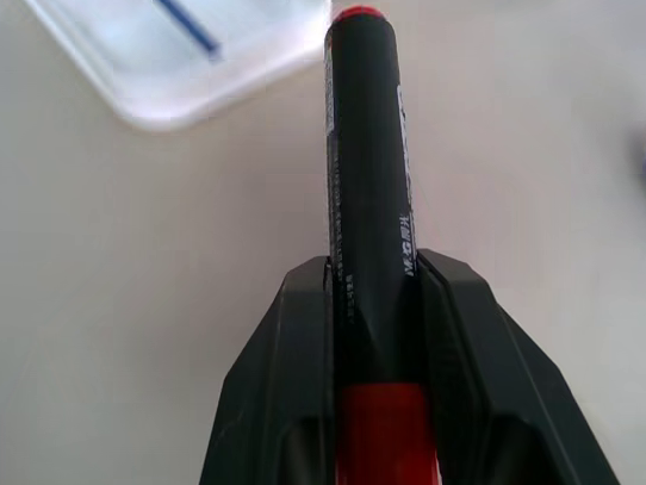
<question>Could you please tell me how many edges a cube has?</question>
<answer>A cube has twelve edges.</answer>
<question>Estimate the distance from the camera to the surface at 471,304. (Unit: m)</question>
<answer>0.071 m</answer>
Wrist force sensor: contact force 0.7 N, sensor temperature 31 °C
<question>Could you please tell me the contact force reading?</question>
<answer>0.7 N.</answer>
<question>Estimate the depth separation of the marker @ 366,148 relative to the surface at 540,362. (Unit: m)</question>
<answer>0.030 m</answer>
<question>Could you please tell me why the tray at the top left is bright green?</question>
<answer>It's white, not green.</answer>
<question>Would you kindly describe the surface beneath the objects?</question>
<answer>It is a plain, pale beige-grey surface, blurred in the photo.</answer>
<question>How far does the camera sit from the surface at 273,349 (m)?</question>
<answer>0.066 m</answer>
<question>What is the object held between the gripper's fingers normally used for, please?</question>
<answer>Writing or drawing.</answer>
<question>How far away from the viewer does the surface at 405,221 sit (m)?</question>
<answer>0.091 m</answer>
